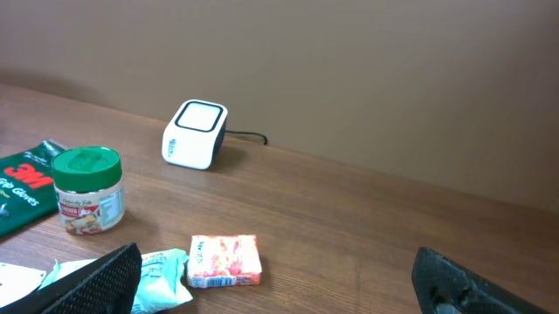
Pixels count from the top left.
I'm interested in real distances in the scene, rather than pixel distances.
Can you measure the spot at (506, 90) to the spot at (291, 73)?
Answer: 39.7 centimetres.
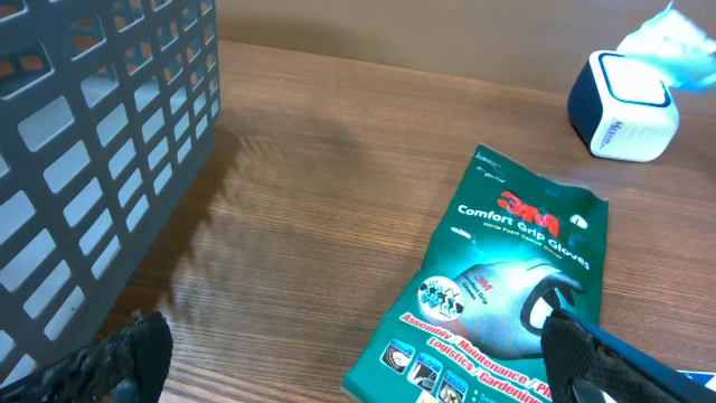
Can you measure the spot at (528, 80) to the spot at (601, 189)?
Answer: 24.8 centimetres.
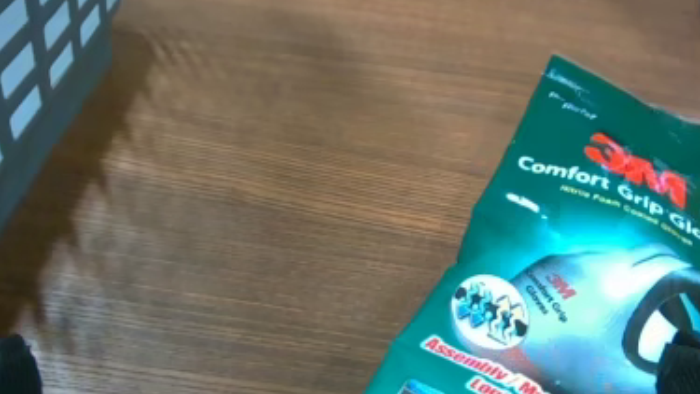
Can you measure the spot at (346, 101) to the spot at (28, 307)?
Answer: 20.4 centimetres.
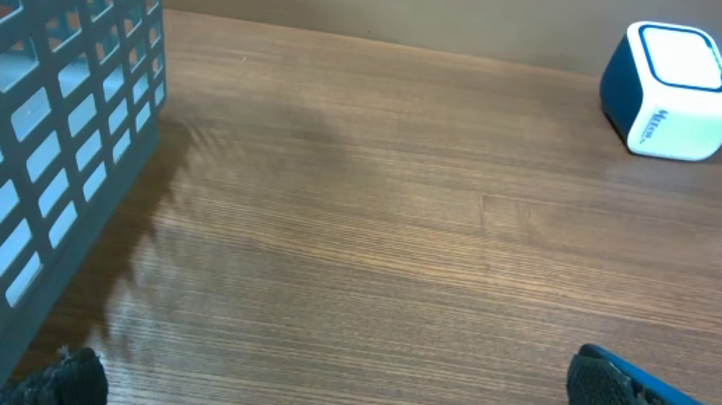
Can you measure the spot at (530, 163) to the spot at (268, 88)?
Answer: 26.7 centimetres.
